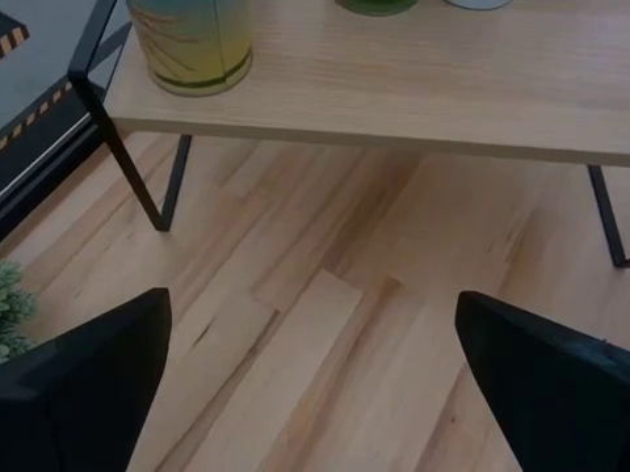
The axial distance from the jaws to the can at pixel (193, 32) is 14.3 centimetres.
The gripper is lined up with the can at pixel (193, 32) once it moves 5.8 centimetres left and 8.2 centimetres up.
